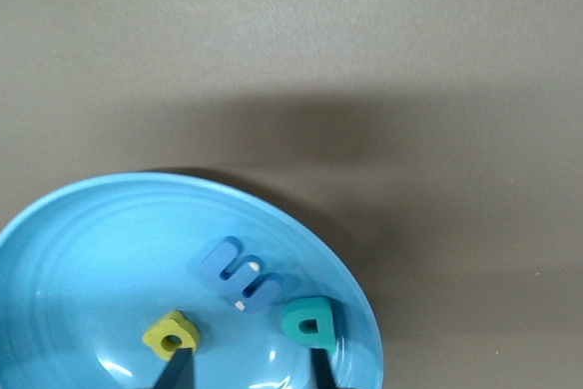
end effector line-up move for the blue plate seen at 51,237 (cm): left: 9, then up: 5
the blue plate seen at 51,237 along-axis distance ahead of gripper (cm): 2
